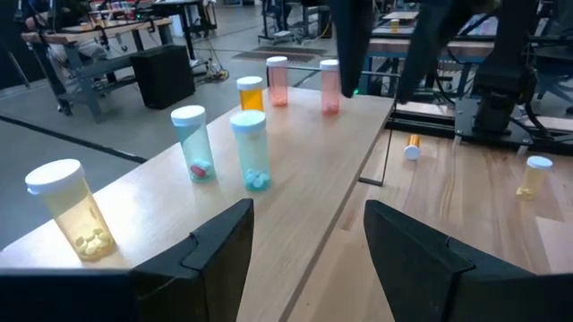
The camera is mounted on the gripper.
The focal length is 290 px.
Which way is the bottle @ (249, 149) from the gripper, left or right? left
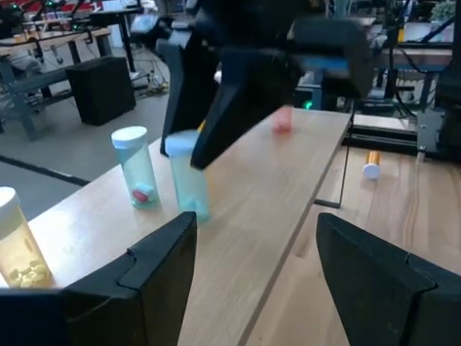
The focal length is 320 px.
Which way is the pale green medicine bottle @ (188, 185) from the gripper, left or right? left
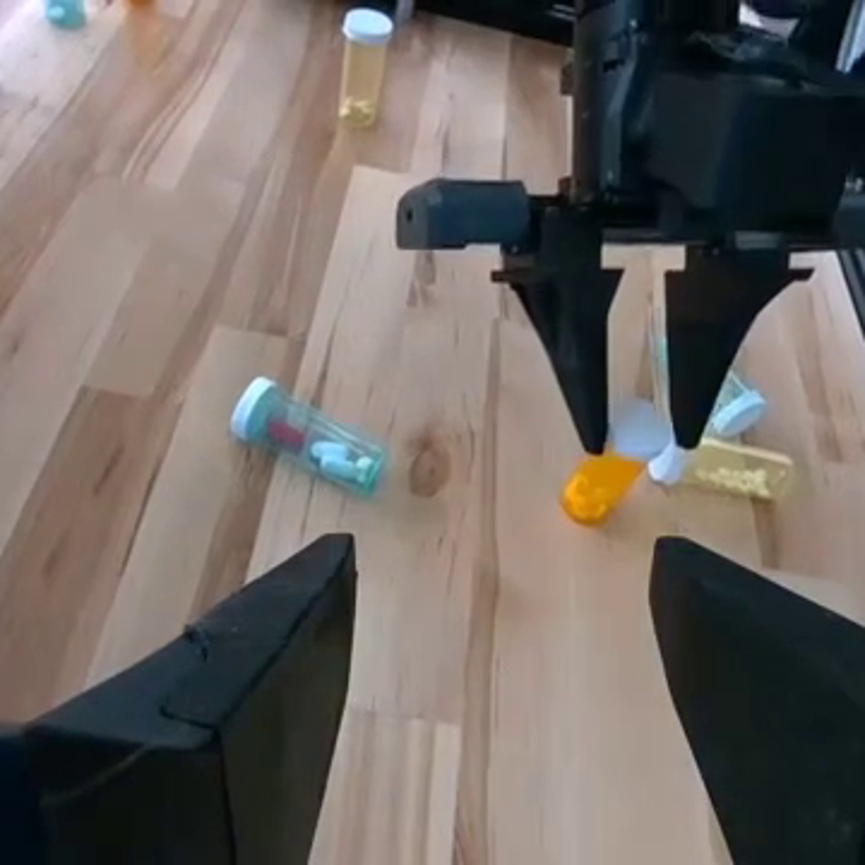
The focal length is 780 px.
Which way is the teal bottle @ (313, 438) from the gripper, left or right? left
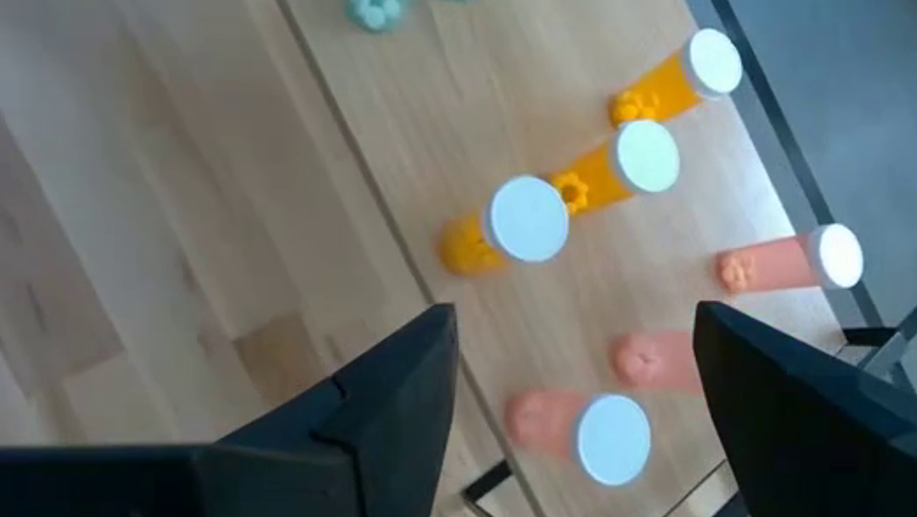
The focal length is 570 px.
Which way is the orange bottles @ (527, 218) from the gripper, left or right? left
